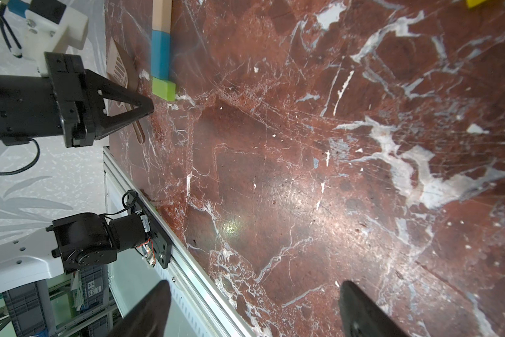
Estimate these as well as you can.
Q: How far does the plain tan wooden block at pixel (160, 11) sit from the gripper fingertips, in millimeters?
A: Distance is 346 mm.
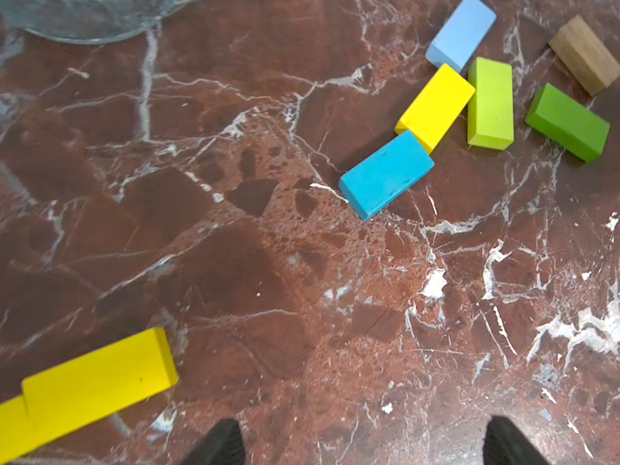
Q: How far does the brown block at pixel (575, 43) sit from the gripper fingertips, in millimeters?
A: Distance is 332 mm.
